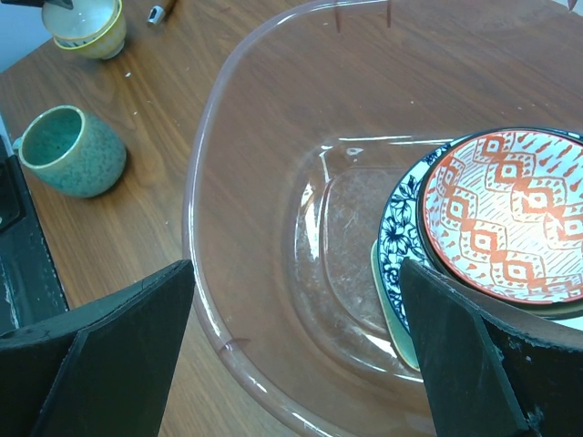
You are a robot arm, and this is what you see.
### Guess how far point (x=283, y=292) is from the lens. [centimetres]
37.5

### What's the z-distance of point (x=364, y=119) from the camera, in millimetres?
431

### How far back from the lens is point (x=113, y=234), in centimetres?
45.6

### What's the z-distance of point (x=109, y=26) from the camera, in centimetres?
53.8

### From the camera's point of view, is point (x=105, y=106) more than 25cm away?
yes

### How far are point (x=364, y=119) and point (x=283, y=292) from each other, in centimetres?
22.6

